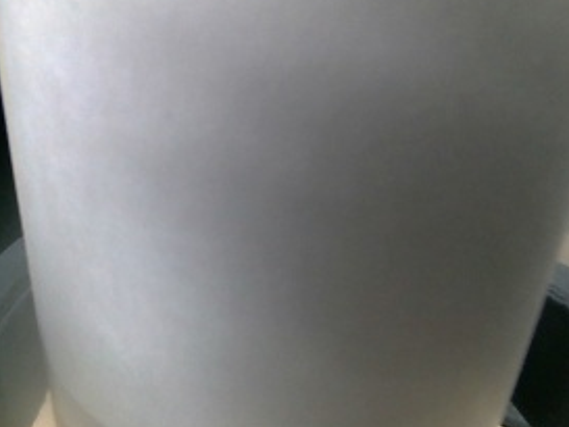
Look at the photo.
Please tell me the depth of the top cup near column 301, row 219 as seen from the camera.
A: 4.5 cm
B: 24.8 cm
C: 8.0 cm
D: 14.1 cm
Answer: A
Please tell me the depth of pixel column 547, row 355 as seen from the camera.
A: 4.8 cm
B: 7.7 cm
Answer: B
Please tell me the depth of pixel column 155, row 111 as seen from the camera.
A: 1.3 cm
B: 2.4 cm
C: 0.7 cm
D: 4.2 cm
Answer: D
